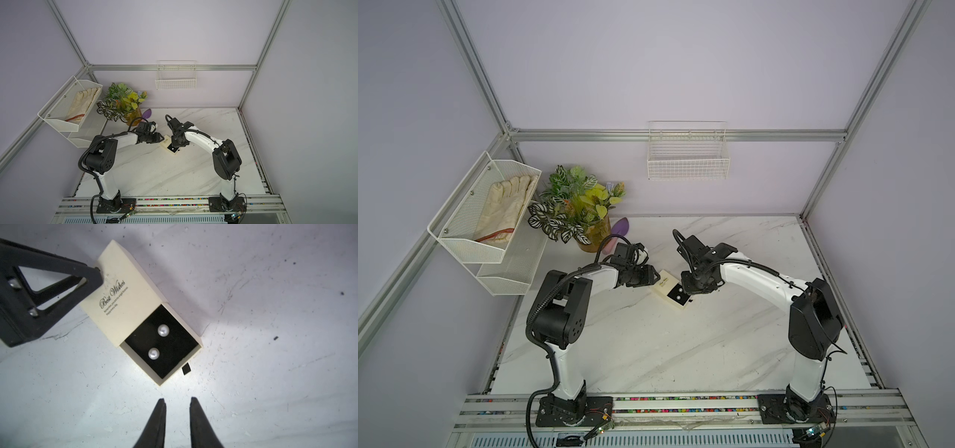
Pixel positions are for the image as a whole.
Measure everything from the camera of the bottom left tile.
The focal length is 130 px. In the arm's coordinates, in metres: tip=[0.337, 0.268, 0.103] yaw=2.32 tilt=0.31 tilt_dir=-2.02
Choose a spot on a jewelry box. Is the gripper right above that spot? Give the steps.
Jewelry box: at (120, 301)
Where the gripper would land: (183, 367)
Error right in the image ≈ -0.072 m
Error up in the image ≈ 0.074 m
Image right, in the arm's axes = (cos(yaw), sin(yaw)) = (cos(2.32), sin(2.32)) = (-0.681, 0.732)
Image up, in the arm's axes = (-sin(yaw), cos(yaw)) = (-0.732, -0.681)
Move = error right * image right + error up * image up = -0.072 * (-0.681, 0.732) + 0.074 * (-0.732, -0.681) = (-0.005, -0.103) m
New position = tip + move = (0.337, 0.268) + (-0.005, -0.103) = (0.332, 0.165) m
Distance to move = sqrt((-0.005)^2 + (-0.103)^2) = 0.103 m
Lined up (within 0.02 m)? 0.103 >= 0.02, so no
